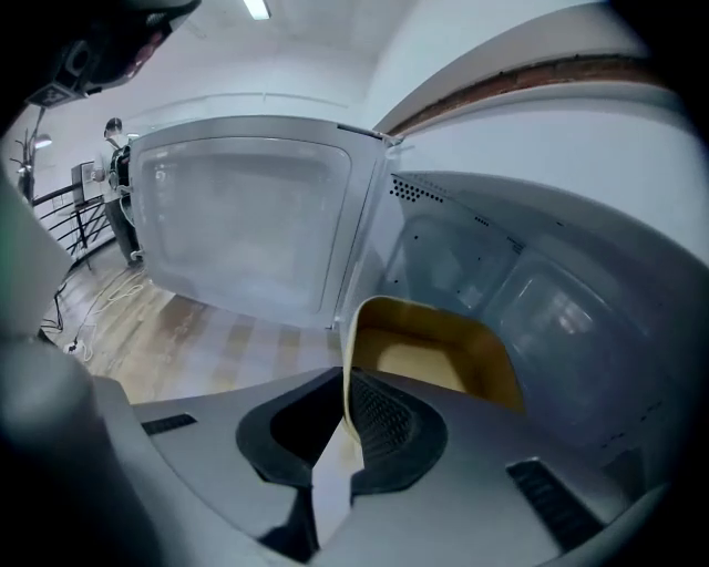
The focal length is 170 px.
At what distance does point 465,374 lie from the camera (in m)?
0.14

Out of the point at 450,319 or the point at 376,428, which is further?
the point at 450,319

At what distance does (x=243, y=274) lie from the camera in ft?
0.65

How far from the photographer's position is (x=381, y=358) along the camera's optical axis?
0.14 m

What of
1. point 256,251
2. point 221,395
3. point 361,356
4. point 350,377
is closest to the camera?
point 221,395

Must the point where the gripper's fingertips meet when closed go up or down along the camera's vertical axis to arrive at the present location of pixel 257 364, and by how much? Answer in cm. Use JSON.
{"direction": "down", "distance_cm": 5.2}

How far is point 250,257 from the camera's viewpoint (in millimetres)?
187

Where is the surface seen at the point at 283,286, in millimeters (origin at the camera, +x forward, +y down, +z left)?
(210, 3, 93)

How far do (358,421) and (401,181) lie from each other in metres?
0.19

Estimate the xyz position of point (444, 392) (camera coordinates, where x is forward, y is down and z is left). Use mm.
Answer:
(70, 55, -46)

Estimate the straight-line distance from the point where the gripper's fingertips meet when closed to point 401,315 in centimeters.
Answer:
6.8

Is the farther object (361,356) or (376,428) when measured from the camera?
(361,356)

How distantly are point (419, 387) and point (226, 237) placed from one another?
24.0 cm

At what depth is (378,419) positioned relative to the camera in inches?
2.90

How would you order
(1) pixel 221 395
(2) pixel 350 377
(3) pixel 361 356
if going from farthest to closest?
(3) pixel 361 356
(2) pixel 350 377
(1) pixel 221 395

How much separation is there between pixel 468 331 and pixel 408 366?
74 millimetres

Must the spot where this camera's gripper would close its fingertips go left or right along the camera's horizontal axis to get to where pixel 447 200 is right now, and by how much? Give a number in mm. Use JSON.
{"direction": "right", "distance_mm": 96}

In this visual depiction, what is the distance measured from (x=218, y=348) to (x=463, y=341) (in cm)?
30.6

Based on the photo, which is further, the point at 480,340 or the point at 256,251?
the point at 256,251

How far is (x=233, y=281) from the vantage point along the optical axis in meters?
0.20

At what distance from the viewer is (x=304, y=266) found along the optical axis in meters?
0.20

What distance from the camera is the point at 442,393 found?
6.9 cm

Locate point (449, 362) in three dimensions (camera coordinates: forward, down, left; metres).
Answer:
(0.147, 0.079, -0.096)

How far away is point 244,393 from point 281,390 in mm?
18

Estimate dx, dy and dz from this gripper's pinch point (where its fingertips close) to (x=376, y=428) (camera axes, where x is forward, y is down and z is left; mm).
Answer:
(-32, 26, -19)

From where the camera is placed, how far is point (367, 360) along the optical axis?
135 mm
